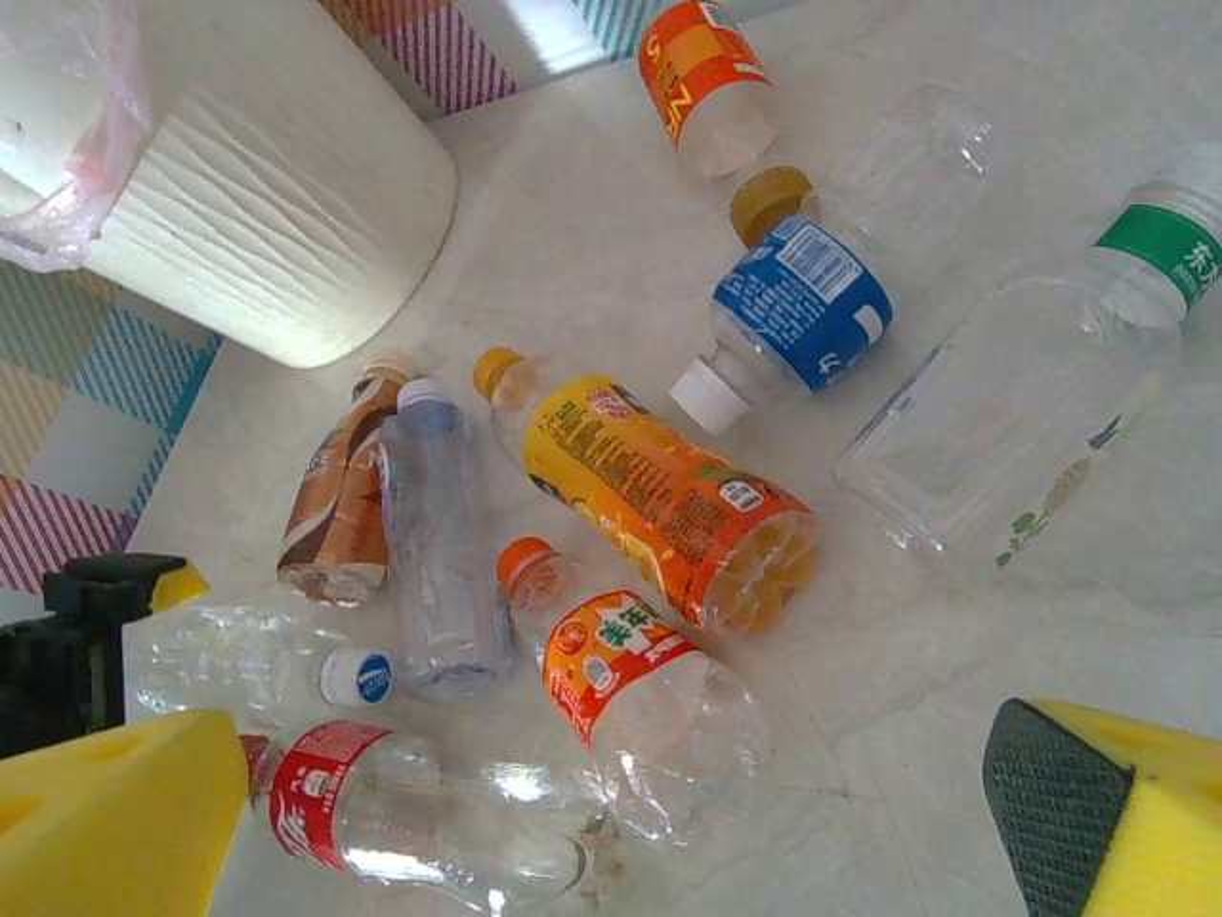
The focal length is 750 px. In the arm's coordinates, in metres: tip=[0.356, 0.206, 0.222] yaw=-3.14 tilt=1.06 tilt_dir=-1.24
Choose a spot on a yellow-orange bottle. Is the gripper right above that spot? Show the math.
Yellow-orange bottle: pixel (650, 497)
Spot straight below the gripper: (932, 828)
Gap right in the picture ~ -0.068 m
Gap up in the picture ~ 0.114 m
Picture right, in the arm's axes = (cos(yaw), sin(yaw)) = (cos(-3.14), sin(-3.14)) = (-1.000, -0.002)
Picture up, in the arm's axes = (-sin(yaw), cos(yaw)) = (0.002, -1.000)
Move = gap right * picture right + gap up * picture up = -0.068 * (-1.000, -0.002) + 0.114 * (0.002, -1.000) = (0.068, -0.114) m
Goal = tip + move = (0.356, 0.206) + (0.068, -0.114) = (0.424, 0.092) m
Distance to move = sqrt(0.068**2 + (-0.114)**2) = 0.133 m
Lined up (within 0.02 m)? 0.133 >= 0.02, so no
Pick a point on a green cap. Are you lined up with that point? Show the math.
Green cap: pixel (1159, 253)
Spot straight below the gripper: (932, 828)
Gap right in the picture ~ 0.112 m
Gap up in the picture ~ 0.158 m
Picture right, in the arm's axes = (cos(yaw), sin(yaw)) = (cos(-3.14), sin(-3.14)) = (-1.000, -0.002)
Picture up, in the arm's axes = (-sin(yaw), cos(yaw)) = (0.002, -1.000)
Move = gap right * picture right + gap up * picture up = 0.112 * (-1.000, -0.002) + 0.158 * (0.002, -1.000) = (-0.112, -0.158) m
Goal = tip + move = (0.356, 0.206) + (-0.112, -0.158) = (0.244, 0.048) m
Distance to move = sqrt((-0.112)**2 + (-0.158)**2) = 0.194 m
Lined up (within 0.02 m)? 0.194 >= 0.02, so no
